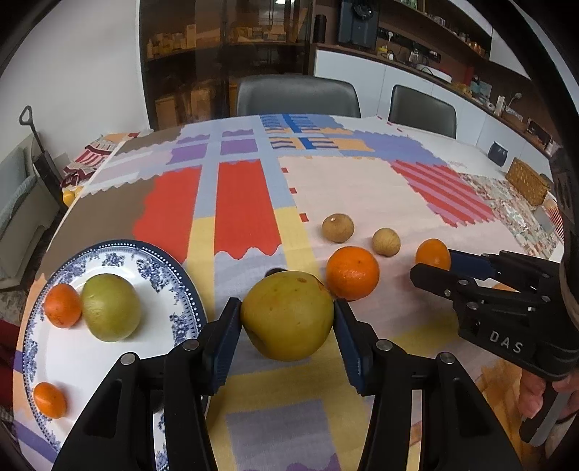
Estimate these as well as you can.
camera proximity the surface at (200, 386) vs the surface at (324, 355) - the surface at (200, 386)
camera proximity the surface at (303, 291) vs the surface at (376, 146) - the surface at (303, 291)
camera proximity the surface at (352, 418) vs the surface at (228, 247) - the surface at (352, 418)
viewer distance to the surface at (273, 148) - 0.335m
Euclidean the surface at (228, 247)–the surface at (273, 148) - 0.216m
